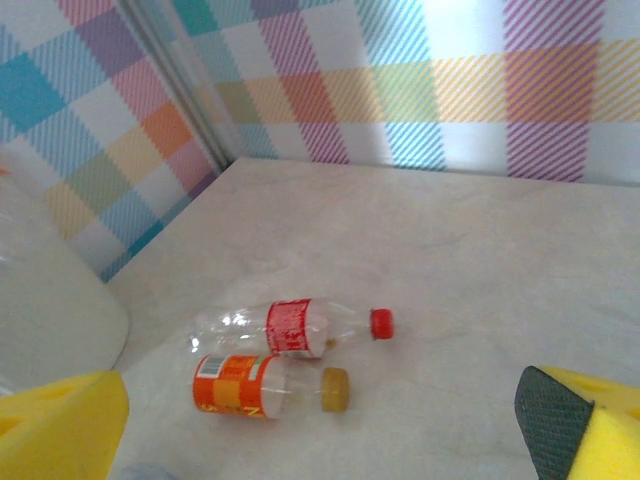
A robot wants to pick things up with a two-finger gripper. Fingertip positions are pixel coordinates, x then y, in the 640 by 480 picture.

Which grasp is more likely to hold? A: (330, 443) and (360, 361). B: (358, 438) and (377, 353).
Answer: A

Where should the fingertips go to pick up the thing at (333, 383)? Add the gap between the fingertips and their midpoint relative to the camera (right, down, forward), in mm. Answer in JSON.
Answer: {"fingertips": [[323, 430], [348, 367]], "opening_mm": 65, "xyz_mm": [21, 150, 378]}

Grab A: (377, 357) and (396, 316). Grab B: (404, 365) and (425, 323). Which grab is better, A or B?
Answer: A

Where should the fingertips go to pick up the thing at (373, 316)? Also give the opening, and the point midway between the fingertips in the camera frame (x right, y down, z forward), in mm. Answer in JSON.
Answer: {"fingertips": [[366, 337], [407, 333]], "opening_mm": 43, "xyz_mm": [73, 97, 405]}

